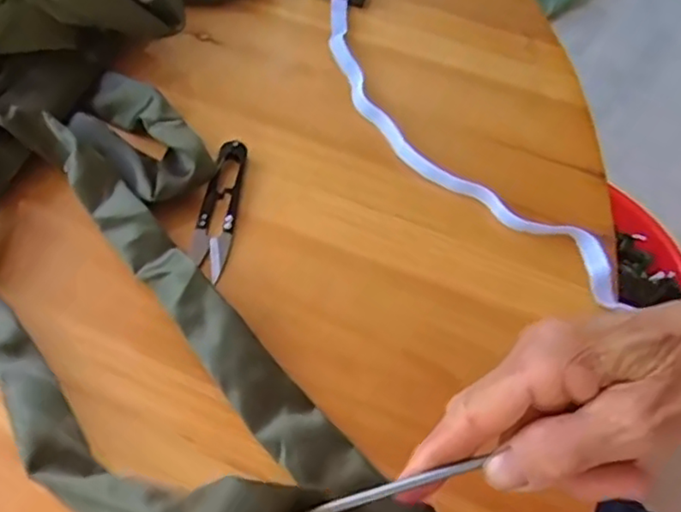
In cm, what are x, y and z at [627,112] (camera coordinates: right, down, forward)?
(74.7, -37.4, 175.0)

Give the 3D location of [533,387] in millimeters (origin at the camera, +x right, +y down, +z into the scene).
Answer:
(66, 45, 225)

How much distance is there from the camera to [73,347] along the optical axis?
0.334 metres

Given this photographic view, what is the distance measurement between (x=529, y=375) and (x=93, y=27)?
38.0 cm

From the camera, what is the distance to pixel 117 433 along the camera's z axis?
0.317 m

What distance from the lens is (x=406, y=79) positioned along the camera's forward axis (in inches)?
18.79

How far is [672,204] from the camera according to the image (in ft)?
5.699

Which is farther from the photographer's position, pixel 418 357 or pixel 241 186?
pixel 241 186

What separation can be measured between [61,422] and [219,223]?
0.152 metres

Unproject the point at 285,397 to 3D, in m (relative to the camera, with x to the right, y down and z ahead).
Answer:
(-0.028, 0.072, 0.324)

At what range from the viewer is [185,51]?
487 mm

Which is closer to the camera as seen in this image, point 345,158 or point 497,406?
point 497,406

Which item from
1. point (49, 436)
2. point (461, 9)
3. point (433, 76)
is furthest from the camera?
point (461, 9)

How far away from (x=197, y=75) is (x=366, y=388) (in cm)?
27.1

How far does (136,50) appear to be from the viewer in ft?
1.585

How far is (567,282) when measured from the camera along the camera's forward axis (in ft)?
1.272

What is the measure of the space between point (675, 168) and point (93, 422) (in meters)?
1.713

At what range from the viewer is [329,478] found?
299 mm

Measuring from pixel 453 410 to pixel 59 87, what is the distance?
34.4 centimetres

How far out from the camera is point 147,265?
356 mm

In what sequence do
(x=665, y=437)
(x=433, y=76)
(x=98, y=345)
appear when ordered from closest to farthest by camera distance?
(x=665, y=437), (x=98, y=345), (x=433, y=76)

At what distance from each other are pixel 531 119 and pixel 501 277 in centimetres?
13.7

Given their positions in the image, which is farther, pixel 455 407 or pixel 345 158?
pixel 345 158
